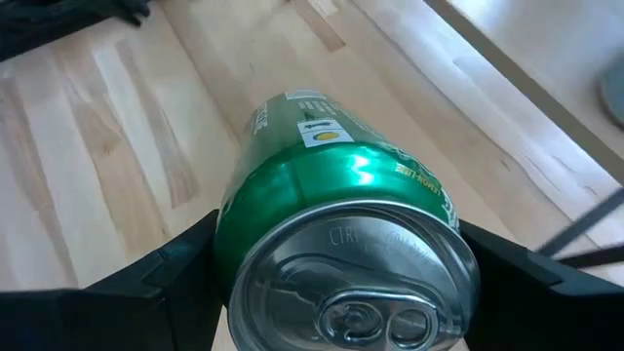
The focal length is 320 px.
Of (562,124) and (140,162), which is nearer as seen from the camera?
(562,124)

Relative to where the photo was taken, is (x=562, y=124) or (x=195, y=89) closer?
(x=562, y=124)

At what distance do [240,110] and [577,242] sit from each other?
0.344m

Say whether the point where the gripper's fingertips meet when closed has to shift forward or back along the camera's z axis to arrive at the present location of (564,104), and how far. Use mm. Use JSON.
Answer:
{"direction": "forward", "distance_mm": 57}

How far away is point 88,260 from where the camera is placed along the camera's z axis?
28.2 cm

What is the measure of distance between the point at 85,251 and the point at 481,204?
0.367 m

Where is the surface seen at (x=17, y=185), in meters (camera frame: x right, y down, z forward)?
(-0.293, 0.014, 0.314)

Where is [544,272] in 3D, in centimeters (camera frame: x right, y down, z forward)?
(4.8, 2.1, 6.4)

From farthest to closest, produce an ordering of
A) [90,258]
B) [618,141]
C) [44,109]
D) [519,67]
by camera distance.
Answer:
[44,109] → [90,258] → [519,67] → [618,141]

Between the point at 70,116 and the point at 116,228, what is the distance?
0.149m

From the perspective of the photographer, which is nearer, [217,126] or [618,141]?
[618,141]

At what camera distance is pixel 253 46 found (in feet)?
1.234

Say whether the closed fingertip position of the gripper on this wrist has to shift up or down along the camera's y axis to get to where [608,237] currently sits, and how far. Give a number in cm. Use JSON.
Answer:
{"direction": "down", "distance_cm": 4.0}

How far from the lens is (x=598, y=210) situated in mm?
287

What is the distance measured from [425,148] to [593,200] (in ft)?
0.519

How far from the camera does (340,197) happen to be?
6.4 cm

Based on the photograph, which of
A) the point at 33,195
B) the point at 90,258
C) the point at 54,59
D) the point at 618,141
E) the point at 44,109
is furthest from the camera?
the point at 54,59

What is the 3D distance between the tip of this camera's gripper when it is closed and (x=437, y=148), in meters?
0.242

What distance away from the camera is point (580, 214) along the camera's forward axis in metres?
0.286

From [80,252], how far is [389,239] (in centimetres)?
32.1

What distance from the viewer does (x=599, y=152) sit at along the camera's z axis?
0.160 metres

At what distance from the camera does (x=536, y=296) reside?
0.061m

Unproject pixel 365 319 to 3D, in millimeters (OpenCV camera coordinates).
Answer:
(12, 31, 66)

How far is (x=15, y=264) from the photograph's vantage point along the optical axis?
283 mm

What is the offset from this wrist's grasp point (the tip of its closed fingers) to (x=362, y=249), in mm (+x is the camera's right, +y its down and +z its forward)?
(0, -3, -44)

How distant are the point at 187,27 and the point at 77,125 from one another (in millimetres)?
171

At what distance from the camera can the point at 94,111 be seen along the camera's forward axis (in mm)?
346
